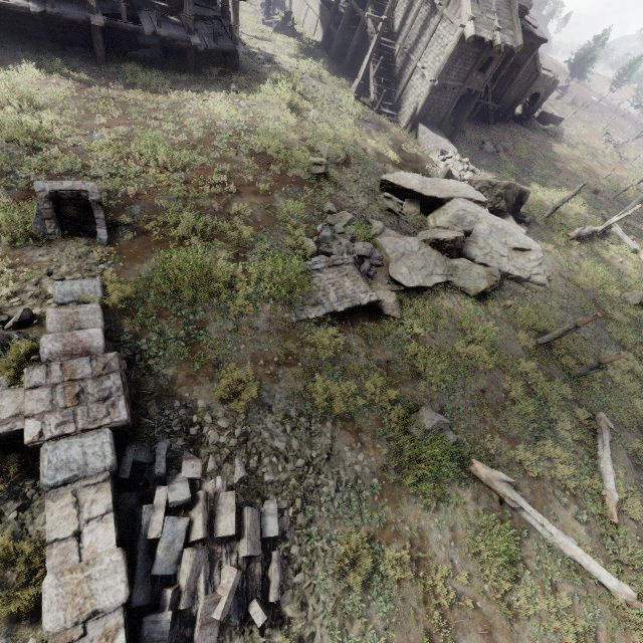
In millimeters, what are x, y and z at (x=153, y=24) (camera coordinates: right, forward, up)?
(-8383, 16016, 14789)

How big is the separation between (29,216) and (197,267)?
440cm

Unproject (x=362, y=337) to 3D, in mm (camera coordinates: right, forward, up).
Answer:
(1305, 10312, -500)

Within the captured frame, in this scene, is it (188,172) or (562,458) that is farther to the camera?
(188,172)

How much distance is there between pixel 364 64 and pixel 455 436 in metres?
24.9

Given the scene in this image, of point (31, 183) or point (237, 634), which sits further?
point (31, 183)

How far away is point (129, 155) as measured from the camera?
1176 centimetres

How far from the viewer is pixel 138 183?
10.7m

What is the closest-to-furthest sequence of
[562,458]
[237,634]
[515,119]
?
[237,634]
[562,458]
[515,119]

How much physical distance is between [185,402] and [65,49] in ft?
66.7

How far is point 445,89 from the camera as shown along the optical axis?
22.6 meters

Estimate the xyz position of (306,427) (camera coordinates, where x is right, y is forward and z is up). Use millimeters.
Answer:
(-348, 7684, -2533)

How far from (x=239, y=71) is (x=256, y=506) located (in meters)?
22.7

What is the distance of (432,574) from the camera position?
22.3 feet

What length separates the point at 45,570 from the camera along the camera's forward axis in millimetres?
4449

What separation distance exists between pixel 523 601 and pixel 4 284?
43.0ft

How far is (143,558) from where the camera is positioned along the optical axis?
480cm

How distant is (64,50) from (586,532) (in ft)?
92.4

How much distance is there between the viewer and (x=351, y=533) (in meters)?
6.78

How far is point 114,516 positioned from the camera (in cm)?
464

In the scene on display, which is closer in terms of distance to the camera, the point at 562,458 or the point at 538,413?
the point at 562,458

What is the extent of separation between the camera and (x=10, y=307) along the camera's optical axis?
6621 mm

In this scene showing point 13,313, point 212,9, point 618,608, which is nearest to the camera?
point 13,313
